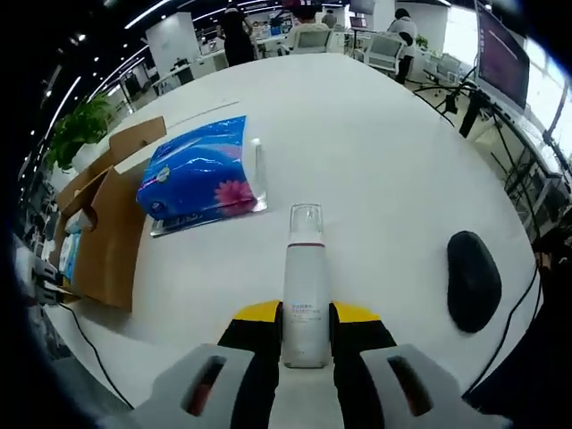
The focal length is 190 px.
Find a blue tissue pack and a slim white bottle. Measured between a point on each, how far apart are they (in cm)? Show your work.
Blue tissue pack: pixel (193, 174), depth ≈ 14.7 cm
Slim white bottle: pixel (307, 281), depth ≈ 10.7 cm
Offset across the image ≈ 12.6 cm
Depth offset = 14.7 - 10.7 = 4.0 cm
Straight-line distance = sqrt(offset across the image^2 + depth offset^2) = sqrt(12.6^2 + 4.0^2) = 13.2 cm
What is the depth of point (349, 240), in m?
0.162
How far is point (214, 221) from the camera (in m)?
0.185
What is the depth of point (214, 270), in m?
0.157
